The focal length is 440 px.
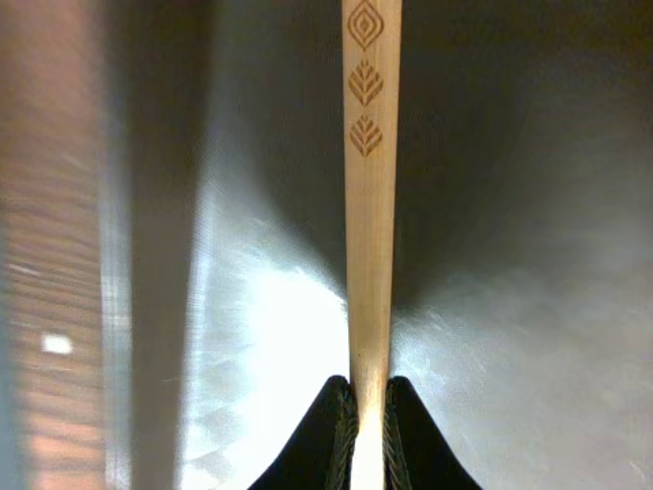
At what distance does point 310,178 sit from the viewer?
0.302 ft

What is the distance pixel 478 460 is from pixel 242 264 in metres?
0.087

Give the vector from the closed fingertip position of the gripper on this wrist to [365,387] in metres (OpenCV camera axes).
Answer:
(0.002, -0.002, 0.002)

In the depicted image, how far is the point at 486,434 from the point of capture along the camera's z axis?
0.389ft

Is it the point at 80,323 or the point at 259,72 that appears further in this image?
the point at 80,323

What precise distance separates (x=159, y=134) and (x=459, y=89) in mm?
59

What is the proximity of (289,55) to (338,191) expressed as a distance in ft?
0.091

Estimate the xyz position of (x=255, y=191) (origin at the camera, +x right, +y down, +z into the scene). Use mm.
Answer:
(-15, -11, 95)

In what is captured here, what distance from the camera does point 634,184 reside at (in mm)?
85

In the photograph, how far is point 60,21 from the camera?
8.4 cm

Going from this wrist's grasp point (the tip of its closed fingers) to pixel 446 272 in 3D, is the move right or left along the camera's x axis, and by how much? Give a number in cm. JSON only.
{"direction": "right", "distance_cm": 2.1}

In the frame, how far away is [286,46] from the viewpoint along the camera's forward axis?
0.081m

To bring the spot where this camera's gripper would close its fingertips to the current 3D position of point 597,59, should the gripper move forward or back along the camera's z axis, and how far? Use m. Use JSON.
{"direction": "back", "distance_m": 0.019}

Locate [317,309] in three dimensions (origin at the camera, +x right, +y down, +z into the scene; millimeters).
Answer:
(-2, 15, 106)

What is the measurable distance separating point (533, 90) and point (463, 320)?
2.08 inches

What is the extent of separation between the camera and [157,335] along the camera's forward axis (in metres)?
0.115

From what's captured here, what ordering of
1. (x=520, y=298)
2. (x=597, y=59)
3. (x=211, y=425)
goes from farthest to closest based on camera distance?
(x=211, y=425) > (x=520, y=298) > (x=597, y=59)

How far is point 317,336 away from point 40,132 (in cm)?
7.4

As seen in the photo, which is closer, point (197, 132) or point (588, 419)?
point (197, 132)

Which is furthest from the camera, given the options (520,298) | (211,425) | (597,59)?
(211,425)

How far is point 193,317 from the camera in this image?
0.111 m

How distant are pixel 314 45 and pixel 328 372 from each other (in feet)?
0.252

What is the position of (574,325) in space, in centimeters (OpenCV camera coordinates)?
(5.9, 1.9, 10.1)

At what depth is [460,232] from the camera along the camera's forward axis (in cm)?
9.3

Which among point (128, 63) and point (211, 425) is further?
point (211, 425)

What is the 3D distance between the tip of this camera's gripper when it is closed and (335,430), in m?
0.022

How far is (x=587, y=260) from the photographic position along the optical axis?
93mm
